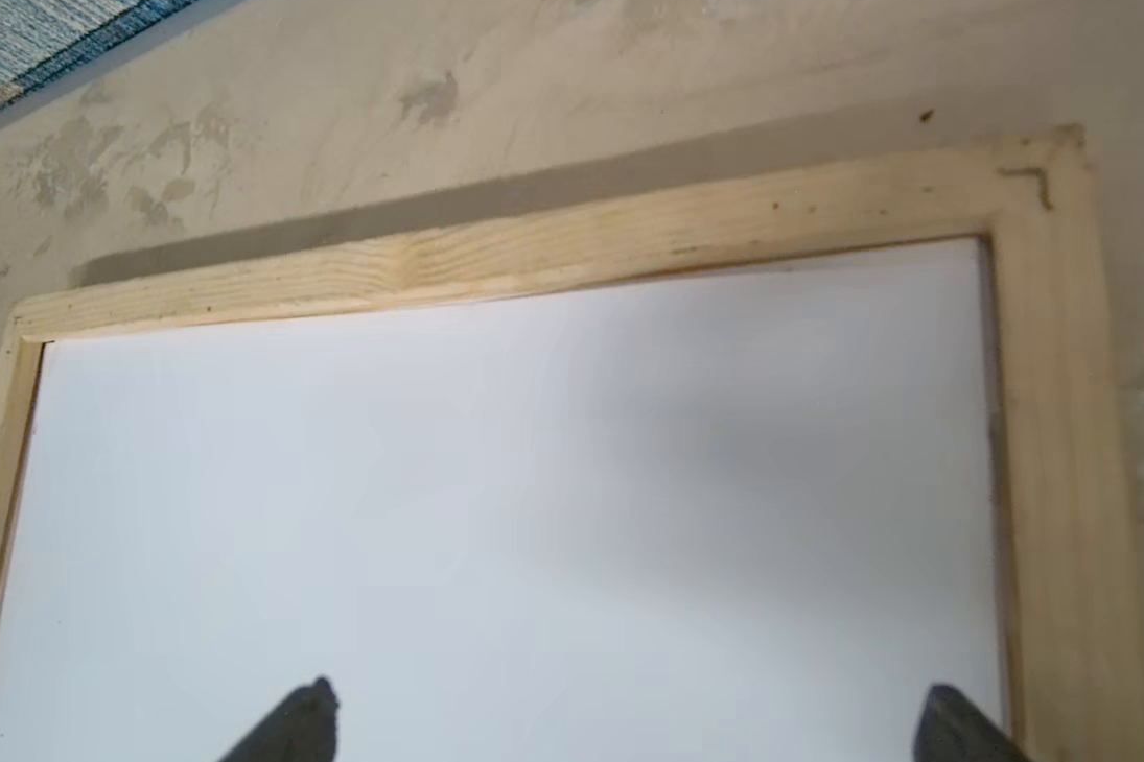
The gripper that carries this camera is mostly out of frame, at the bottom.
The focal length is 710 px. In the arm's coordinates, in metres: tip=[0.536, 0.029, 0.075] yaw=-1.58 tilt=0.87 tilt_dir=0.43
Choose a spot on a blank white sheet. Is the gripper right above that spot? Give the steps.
Blank white sheet: pixel (499, 531)
Spot straight below the gripper: (735, 682)
Offset right in the image: about -0.055 m
Offset up in the image: about 0.028 m
Image right, in the arm's axes = (cos(yaw), sin(yaw)) = (cos(-1.58), sin(-1.58)) = (-0.009, -1.000)
Image up, in the arm's axes = (-sin(yaw), cos(yaw)) = (1.000, -0.009)
Move = offset right * image right + offset up * image up = -0.055 * (-0.009, -1.000) + 0.028 * (1.000, -0.009) = (0.028, 0.055) m
Target = tip + move = (0.536, 0.029) + (0.028, 0.055) = (0.564, 0.084) m
Length of the move = sqrt(0.028^2 + 0.055^2) = 0.062 m
Lined up (within 0.02 m)? 0.062 >= 0.02, so no
